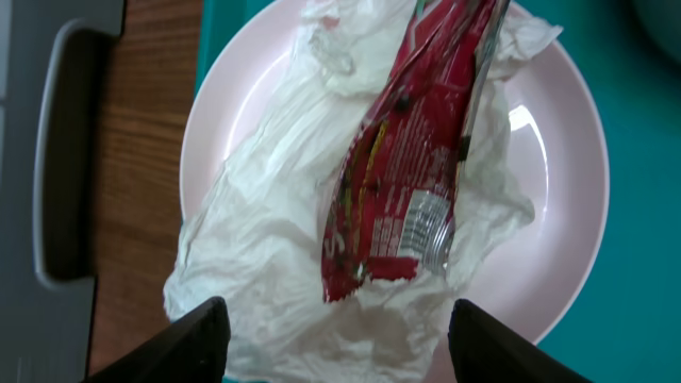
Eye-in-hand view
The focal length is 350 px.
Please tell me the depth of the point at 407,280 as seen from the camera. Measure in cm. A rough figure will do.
16

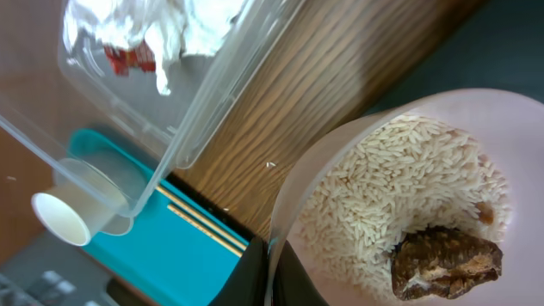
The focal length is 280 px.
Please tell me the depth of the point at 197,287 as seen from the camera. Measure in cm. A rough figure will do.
47

